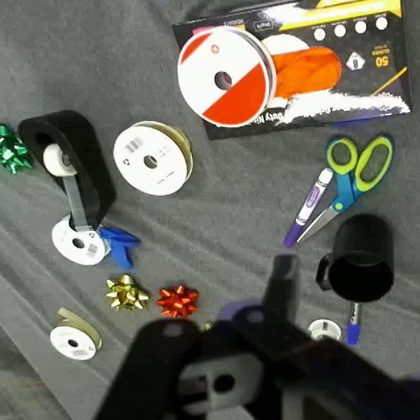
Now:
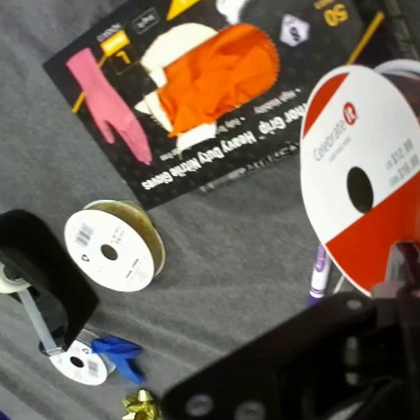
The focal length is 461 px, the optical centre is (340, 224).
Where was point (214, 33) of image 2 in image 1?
[307, 47]
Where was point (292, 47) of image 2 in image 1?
[351, 70]
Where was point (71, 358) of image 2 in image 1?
[74, 239]
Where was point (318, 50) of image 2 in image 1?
[365, 76]
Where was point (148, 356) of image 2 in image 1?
[143, 249]
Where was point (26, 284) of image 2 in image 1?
[74, 171]
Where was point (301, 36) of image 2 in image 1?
[358, 66]
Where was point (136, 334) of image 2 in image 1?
[140, 229]
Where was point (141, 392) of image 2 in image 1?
[125, 277]
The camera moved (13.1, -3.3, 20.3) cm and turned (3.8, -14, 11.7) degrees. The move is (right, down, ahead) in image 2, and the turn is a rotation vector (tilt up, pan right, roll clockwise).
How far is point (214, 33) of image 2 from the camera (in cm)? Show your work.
Match in image 1: (307, 47)
Lens distortion: small
Without the rotation = (307, 47) rotated by (-3.8, 14, -11.7) degrees = (387, 79)
Shift in x = 387 − 214 = 173 px
Pixels from centre = 387 − 340 = 47 px
Depth = (focal length × move right − pixels from centre × move ahead) / shift = (461 × 13.1 − 47 × 20.3) / 173 = (6039.1 − 954.1) / 173 = 5085 / 173 = 29.4 cm
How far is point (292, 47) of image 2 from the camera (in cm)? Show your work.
Match in image 1: (351, 70)
Lens distortion: small
Without the rotation = (351, 70) rotated by (-3.8, 14, -11.7) degrees = (435, 89)
Shift in x = 435 − 292 = 143 px
Pixels from centre = 435 − 340 = 95 px
Depth = (focal length × move right − pixels from centre × move ahead) / shift = (461 × 13.1 − 95 × 20.3) / 143 = (6039.1 − 1928.5) / 143 = 4110.6 / 143 = 28.7 cm
